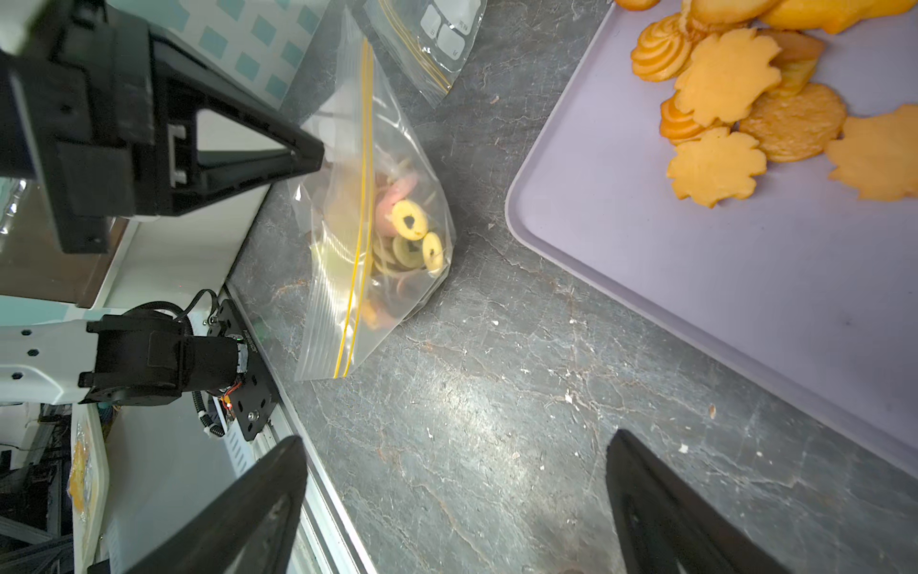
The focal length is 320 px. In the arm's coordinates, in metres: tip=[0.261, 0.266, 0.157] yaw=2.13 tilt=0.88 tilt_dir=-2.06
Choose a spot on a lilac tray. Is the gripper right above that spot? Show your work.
Lilac tray: pixel (779, 278)
Spot straight below the gripper: (566, 412)
Offset right in the picture ≈ 0.118 m
Offset up in the picture ≈ 0.071 m
Picture right, in the arm's axes = (cos(yaw), sin(yaw)) = (cos(2.13), sin(2.13)) = (-0.531, 0.848)
Picture up, in the arm's axes = (-sin(yaw), cos(yaw)) = (-0.848, -0.531)
Move = offset right * picture right + offset up * picture up = 0.118 * (-0.531, 0.848) + 0.071 * (-0.848, -0.531) = (-0.123, 0.062) m
New position = tip + move = (0.261, 0.266) + (-0.123, 0.062) = (0.138, 0.328) m
Length of the move = sqrt((-0.123)^2 + 0.062^2) = 0.138 m
Lined up (within 0.02 m)? 0.138 >= 0.02, so no
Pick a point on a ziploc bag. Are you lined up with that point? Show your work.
Ziploc bag: pixel (399, 206)
Spot straight below the gripper: (566, 412)
Offset right in the picture ≈ -0.079 m
Offset up in the picture ≈ 0.124 m
Picture right, in the arm's axes = (cos(yaw), sin(yaw)) = (cos(2.13), sin(2.13)) = (-0.531, 0.848)
Picture up, in the arm's axes = (-sin(yaw), cos(yaw)) = (-0.848, -0.531)
Move = offset right * picture right + offset up * picture up = -0.079 * (-0.531, 0.848) + 0.124 * (-0.848, -0.531) = (-0.063, -0.133) m
New position = tip + move = (0.261, 0.266) + (-0.063, -0.133) = (0.198, 0.133) m
Length of the move = sqrt((-0.063)^2 + (-0.133)^2) = 0.147 m
Lined up (within 0.02 m)? 0.147 >= 0.02, so no
